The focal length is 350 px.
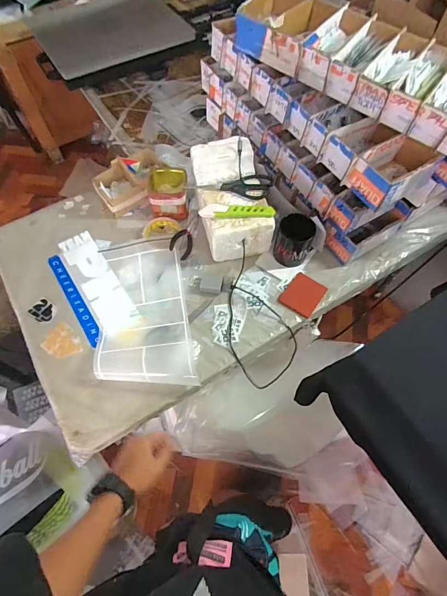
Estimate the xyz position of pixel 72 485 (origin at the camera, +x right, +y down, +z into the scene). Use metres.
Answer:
(-0.351, 0.434, 0.804)

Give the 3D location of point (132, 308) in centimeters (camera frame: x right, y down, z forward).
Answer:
(-19.9, 2.2, 76.2)

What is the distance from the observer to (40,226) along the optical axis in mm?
858

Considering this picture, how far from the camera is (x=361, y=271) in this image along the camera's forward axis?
82.0 centimetres

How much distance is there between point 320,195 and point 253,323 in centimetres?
31.5

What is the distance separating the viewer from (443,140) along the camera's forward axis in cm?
65.3

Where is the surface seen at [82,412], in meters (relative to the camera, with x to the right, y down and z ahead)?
(-0.269, 0.218, 0.662)

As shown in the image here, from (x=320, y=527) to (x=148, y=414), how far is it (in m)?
0.89

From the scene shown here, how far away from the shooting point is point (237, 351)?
2.366 feet

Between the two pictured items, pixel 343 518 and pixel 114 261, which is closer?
pixel 114 261

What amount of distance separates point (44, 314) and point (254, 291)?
46.6 centimetres

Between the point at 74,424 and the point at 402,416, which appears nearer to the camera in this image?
the point at 402,416

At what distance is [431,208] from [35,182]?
6.932 feet

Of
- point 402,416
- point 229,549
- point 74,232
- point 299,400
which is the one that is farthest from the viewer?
point 74,232

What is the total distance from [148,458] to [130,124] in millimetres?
987

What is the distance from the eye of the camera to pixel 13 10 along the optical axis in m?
1.70

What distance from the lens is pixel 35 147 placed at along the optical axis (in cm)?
208.0

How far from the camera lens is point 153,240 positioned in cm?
86.2

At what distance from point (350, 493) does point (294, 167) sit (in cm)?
110.8

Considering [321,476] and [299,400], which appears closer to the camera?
[299,400]

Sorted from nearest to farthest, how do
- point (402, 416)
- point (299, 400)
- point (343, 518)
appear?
point (402, 416) → point (299, 400) → point (343, 518)

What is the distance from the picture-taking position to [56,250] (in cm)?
82.9

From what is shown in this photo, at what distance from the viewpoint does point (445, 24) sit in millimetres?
756
